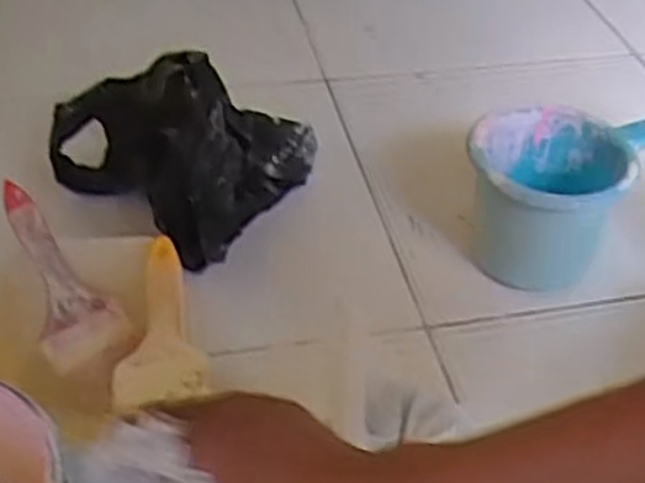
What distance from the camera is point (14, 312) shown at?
68.2cm

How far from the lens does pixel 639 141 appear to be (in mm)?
809

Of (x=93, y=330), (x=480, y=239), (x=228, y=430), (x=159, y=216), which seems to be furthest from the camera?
(x=480, y=239)

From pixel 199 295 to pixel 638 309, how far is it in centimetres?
38.7

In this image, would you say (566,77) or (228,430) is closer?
(228,430)

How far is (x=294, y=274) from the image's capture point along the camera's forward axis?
0.796 meters

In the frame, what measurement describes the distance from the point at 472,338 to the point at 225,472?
46.6 centimetres

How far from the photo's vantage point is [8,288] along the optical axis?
68.0 cm

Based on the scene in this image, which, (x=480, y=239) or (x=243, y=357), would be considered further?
(x=480, y=239)

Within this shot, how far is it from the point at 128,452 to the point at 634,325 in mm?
543

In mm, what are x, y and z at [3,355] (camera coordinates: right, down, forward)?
(-239, 85, 681)

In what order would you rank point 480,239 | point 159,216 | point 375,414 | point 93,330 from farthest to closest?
point 480,239, point 159,216, point 93,330, point 375,414

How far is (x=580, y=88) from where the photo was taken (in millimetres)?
1128

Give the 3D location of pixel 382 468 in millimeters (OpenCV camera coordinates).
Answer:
(24, 89, 352)

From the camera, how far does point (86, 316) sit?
0.693 metres

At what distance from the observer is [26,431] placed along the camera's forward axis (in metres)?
0.505

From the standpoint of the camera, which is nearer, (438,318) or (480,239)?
(438,318)

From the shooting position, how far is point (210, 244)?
0.729 meters

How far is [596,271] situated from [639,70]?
0.381m

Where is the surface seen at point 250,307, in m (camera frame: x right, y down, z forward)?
(-0.062, 0.057, 0.783)

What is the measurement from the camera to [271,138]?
90.7 cm

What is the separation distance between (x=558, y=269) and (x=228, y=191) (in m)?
0.363

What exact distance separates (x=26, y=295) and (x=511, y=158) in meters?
0.448
